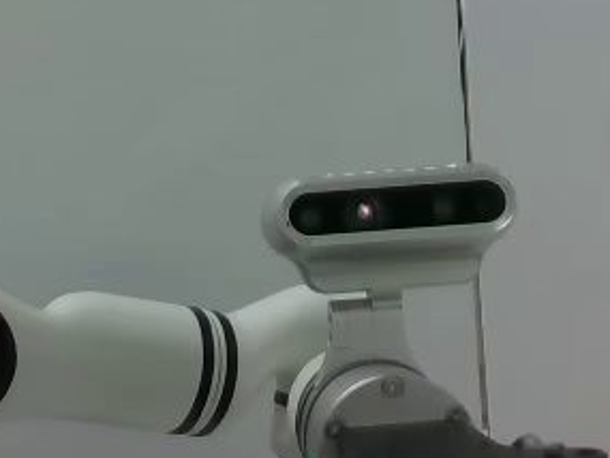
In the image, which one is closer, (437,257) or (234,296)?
(437,257)

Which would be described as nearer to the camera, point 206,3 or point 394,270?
point 394,270

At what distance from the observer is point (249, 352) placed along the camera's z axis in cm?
61.0

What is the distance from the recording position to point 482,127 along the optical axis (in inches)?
31.17

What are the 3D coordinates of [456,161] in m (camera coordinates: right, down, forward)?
(0.092, -0.041, 0.794)

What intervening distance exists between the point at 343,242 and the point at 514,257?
0.28m

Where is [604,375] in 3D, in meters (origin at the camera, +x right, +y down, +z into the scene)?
(0.175, 0.085, 0.790)

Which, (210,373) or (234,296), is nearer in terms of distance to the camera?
(210,373)

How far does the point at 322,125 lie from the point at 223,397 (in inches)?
9.55

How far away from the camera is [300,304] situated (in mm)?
630

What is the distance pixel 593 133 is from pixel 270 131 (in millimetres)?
193

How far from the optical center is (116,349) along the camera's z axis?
570 millimetres

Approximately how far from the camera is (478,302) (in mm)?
794

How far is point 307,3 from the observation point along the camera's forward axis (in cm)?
79.3

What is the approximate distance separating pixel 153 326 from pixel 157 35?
0.27 m

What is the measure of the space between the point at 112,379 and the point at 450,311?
0.28 metres

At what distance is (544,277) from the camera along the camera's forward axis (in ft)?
2.60

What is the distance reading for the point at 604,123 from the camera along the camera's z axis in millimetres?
788

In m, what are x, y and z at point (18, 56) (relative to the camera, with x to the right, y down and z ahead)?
(-0.180, -0.108, 0.800)

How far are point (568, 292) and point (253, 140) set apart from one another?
208mm

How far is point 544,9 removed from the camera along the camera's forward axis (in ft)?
2.59
